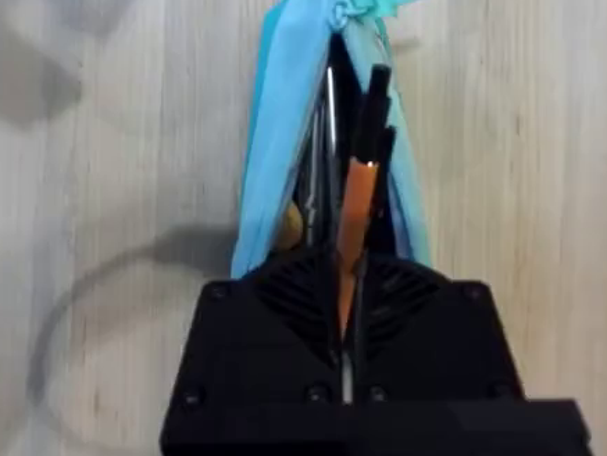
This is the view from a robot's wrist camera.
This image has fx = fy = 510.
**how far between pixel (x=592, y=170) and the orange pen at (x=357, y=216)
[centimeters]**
roughly 24.6 centimeters

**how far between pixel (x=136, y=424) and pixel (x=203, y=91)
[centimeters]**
roughly 20.8 centimeters

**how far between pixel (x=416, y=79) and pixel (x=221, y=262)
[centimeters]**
roughly 17.4 centimeters

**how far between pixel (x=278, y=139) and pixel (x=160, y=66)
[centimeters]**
roughly 12.7 centimeters

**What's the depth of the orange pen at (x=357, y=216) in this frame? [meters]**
roughly 0.191 meters

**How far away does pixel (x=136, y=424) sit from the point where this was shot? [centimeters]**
roughly 32.1 centimeters

